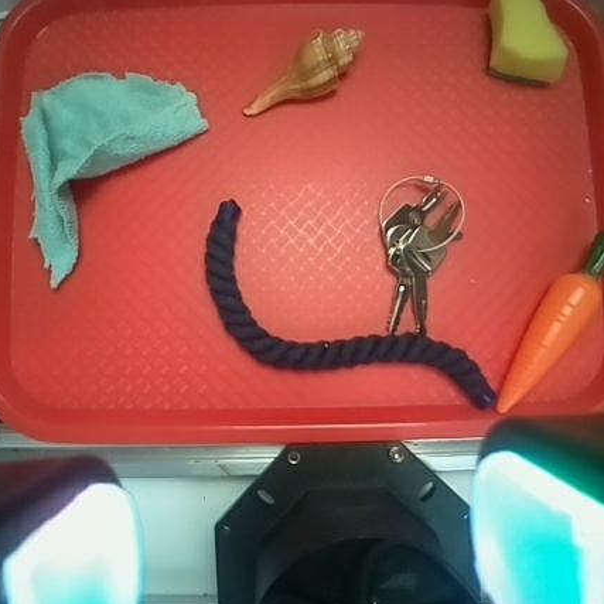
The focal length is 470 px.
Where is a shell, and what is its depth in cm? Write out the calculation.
Position in the image: (307, 71)
Edge pixels: (292, 63), (327, 94)
Apparent span = √((327 - 292)² + (94 - 63)²) = 47 px
True span ≈ 2.8 cm
Distance from the camera = focal length × true span / apparent span = 470 × 2.8 / 47 = 28.0 cm
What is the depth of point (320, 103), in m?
0.296
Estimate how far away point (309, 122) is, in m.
0.295
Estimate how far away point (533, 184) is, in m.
0.295
